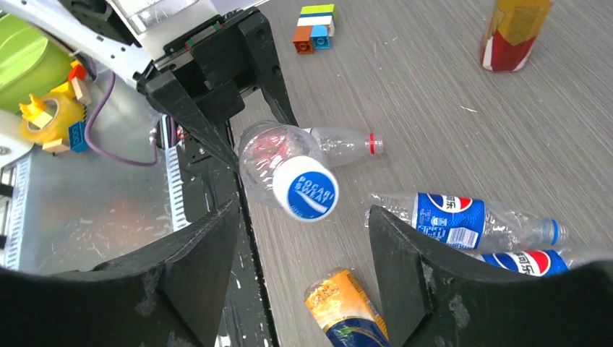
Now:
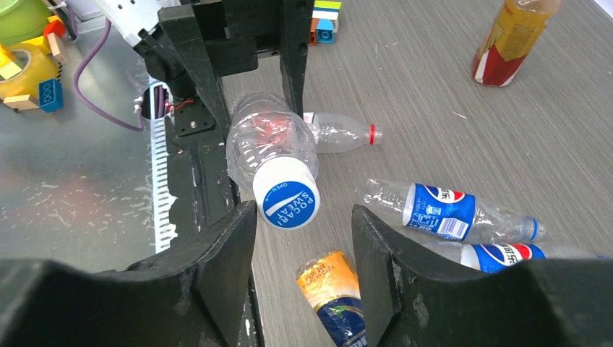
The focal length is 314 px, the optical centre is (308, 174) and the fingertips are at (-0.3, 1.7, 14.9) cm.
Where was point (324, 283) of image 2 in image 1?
[329, 304]
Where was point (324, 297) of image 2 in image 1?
[330, 319]
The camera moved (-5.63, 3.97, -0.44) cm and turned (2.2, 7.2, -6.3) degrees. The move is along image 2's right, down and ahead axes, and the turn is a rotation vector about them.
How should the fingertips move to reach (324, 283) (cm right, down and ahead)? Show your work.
Match in image 1: (329, 304)
Lens distortion: small
With the camera's turn undone = (329, 304) rotated by (-2.2, -7.2, 6.3) degrees = (274, 318)
Disparity in x = 274 − 324 = -50 px
Pixels from centre = 274 − 308 = -34 px
Depth = (focal length × move right − pixels from centre × move ahead) ÷ disparity = (314 × (-5.63) − (-34) × (-0.44)) ÷ (-50) = (-1767.82 − 14.96) ÷ (-50) = -1782.78 ÷ (-50) = 35.7 cm
Right of the camera = (x − centre x) × depth ÷ focal length = (324 − 308) × 35.7 ÷ 314 = 1.8 cm
Down from the camera = (y − centre y) × depth ÷ focal length = (283 − 174) × 35.7 ÷ 314 = 12.4 cm
From the fingertips = (right, down, depth) − fingertips = (1.8, 12.4, 35.7) − (-0.3, 1.7, 14.9) = (2.1, 10.7, 20.8) cm
Would closing now pinch that exact spot? no
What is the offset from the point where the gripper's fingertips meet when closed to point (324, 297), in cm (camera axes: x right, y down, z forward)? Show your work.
Match in image 1: (330, 319)
Lens distortion: small
With the camera's turn undone = (330, 319) rotated by (-2.2, -7.2, 6.3) degrees = (274, 334)
Disparity in x = 274 − 324 = -50 px
Pixels from centre = 274 − 308 = -34 px
Depth = (focal length × move right − pixels from centre × move ahead) ÷ disparity = (314 × (-5.63) − (-34) × (-0.44)) ÷ (-50) = (-1767.82 − 14.96) ÷ (-50) = -1782.78 ÷ (-50) = 35.7 cm
Right of the camera = (x − centre x) × depth ÷ focal length = (324 − 308) × 35.7 ÷ 314 = 1.8 cm
Down from the camera = (y − centre y) × depth ÷ focal length = (297 − 174) × 35.7 ÷ 314 = 14.0 cm
From the fingertips = (right, down, depth) − fingertips = (1.8, 14.0, 35.7) − (-0.3, 1.7, 14.9) = (2.1, 12.3, 20.8) cm
Would closing now pinch that exact spot? no
